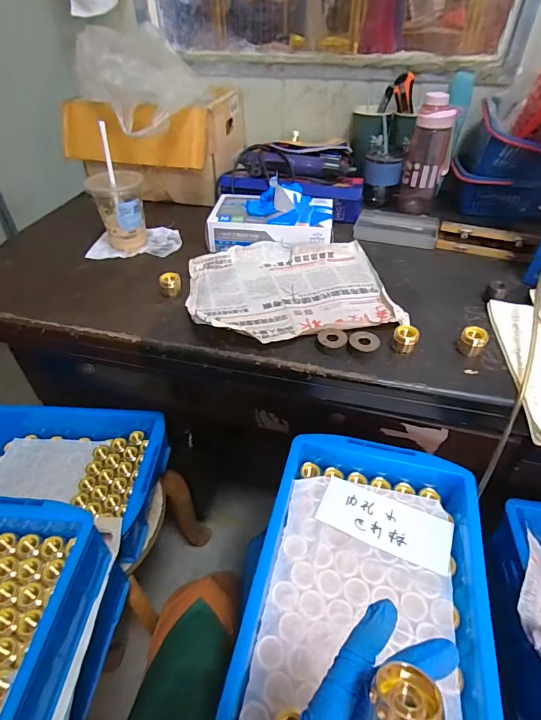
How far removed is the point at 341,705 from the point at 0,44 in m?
1.54

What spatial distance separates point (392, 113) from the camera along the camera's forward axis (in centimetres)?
84.1

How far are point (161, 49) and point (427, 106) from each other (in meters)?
0.54

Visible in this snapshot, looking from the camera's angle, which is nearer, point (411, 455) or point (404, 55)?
point (411, 455)

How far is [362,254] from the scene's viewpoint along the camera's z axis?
716 mm

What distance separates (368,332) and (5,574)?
0.55 meters

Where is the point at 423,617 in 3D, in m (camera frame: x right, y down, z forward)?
(0.167, 0.281, 0.442)

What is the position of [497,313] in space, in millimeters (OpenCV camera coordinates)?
(334, -69, 596)

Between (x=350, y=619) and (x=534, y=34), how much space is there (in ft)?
3.36

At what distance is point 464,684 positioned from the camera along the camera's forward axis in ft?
1.34

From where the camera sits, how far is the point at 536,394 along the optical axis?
19.28 inches

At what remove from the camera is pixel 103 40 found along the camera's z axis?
2.781 feet

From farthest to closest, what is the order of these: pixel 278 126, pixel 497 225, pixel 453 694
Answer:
pixel 278 126 → pixel 497 225 → pixel 453 694

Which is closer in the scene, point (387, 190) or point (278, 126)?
point (387, 190)

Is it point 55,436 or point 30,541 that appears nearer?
point 30,541

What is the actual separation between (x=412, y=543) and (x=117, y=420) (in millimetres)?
571

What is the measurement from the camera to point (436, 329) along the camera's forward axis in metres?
0.57

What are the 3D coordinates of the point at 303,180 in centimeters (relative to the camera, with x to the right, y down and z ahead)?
(6.5, -35.7, 80.7)

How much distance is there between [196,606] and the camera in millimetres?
536

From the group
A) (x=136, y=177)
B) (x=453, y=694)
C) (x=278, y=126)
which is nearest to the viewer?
(x=453, y=694)

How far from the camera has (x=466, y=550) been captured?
471mm

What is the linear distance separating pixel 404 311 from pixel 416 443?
219 mm

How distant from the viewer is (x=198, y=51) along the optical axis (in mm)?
918
